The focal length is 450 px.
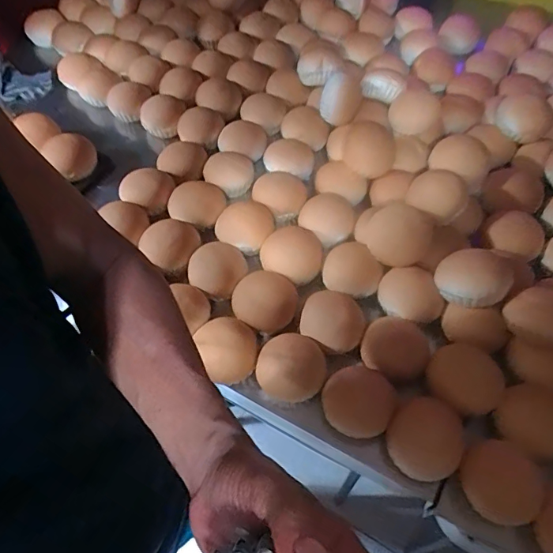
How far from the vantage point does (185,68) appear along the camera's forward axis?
0.942 metres

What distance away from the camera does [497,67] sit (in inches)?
35.28

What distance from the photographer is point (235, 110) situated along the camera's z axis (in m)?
0.895

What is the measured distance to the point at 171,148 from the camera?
0.858 metres

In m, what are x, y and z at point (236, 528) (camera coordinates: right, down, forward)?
(-0.021, 0.136, 0.243)

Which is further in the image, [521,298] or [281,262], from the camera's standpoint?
[281,262]

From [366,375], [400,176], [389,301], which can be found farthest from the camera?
[400,176]

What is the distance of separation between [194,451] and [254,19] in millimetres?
1008

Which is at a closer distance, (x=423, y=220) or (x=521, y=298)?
(x=521, y=298)

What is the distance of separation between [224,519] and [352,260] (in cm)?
47.4

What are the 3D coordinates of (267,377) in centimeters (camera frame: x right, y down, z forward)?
(-1.2, 13.3, 59.6)

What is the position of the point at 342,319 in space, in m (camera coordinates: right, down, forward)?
(0.089, 0.058, 0.608)

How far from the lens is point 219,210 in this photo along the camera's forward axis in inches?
28.49

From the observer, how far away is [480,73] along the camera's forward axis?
89.8 cm

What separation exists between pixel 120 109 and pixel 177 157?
0.170m

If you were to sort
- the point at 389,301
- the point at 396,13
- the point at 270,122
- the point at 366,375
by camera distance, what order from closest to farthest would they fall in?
the point at 366,375 < the point at 389,301 < the point at 270,122 < the point at 396,13

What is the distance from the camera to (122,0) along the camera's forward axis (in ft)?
3.288

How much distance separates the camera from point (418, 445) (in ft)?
1.766

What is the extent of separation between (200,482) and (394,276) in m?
0.455

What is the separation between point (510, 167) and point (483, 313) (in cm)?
32.5

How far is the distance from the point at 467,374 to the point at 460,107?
1.787 ft

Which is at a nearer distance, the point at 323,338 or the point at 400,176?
the point at 323,338

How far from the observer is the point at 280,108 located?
87.0 centimetres
